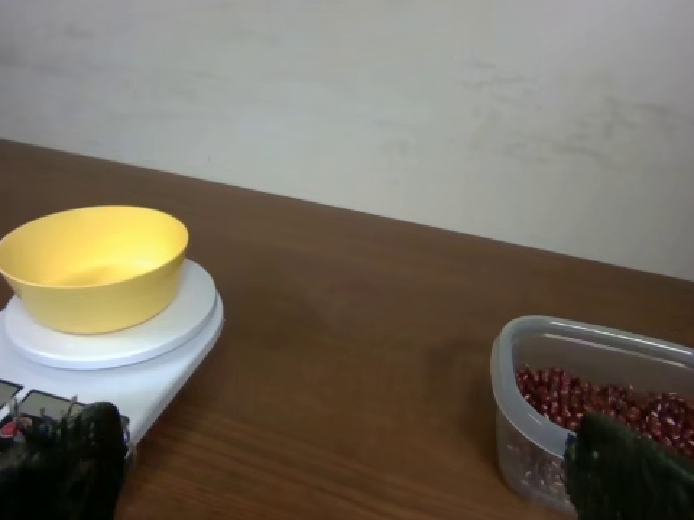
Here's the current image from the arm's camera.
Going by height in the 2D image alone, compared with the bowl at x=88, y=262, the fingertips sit lower.
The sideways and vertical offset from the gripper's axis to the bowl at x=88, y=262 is 0.210 m to the left and 0.084 m down.
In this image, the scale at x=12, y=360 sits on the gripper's left.
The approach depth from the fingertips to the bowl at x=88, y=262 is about 0.261 m.
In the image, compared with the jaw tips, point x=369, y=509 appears lower.
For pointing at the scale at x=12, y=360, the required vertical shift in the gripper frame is down.
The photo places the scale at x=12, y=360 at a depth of 0.300 m.
